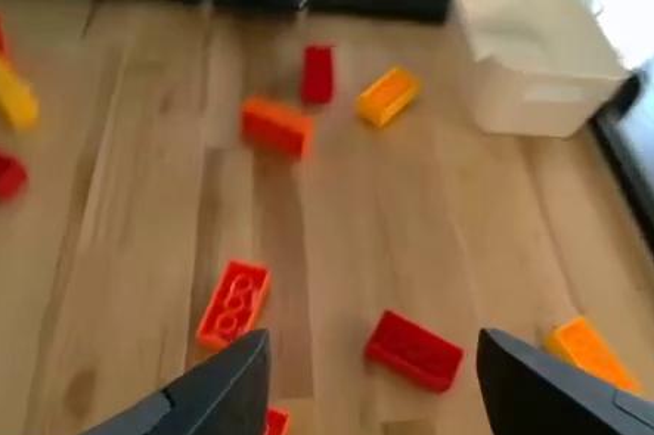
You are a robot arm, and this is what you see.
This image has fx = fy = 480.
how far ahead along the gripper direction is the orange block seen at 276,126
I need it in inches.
13.6 inches
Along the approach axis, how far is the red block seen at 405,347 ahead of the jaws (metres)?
0.202 metres
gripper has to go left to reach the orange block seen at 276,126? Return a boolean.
True
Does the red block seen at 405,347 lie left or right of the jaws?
Right
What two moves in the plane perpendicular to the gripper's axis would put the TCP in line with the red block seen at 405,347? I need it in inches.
1.6 inches right / 4.6 inches down
